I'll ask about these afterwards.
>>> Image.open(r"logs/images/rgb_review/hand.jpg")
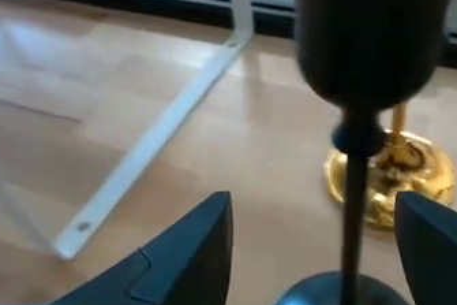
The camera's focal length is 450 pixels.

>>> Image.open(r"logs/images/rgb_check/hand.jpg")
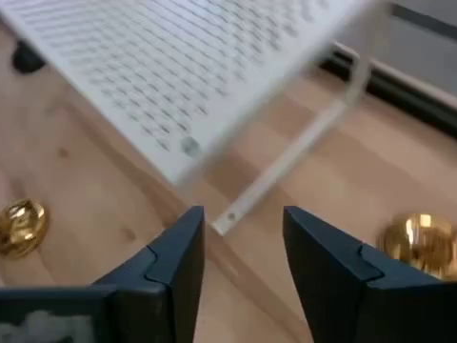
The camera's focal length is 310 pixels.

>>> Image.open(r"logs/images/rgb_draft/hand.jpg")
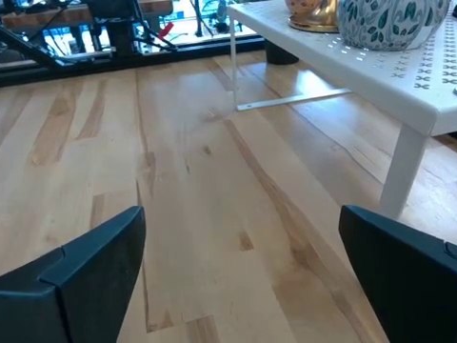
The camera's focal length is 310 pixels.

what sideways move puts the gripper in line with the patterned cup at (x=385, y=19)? 0.084 m right, roughly.
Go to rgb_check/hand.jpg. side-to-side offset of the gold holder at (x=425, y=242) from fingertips Around 0.150 m right.
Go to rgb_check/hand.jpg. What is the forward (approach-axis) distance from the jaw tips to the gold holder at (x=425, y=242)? 0.111 m or so.
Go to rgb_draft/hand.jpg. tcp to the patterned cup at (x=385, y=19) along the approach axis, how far 0.101 m more.
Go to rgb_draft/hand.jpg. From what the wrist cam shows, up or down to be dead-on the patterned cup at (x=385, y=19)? I'd say up.
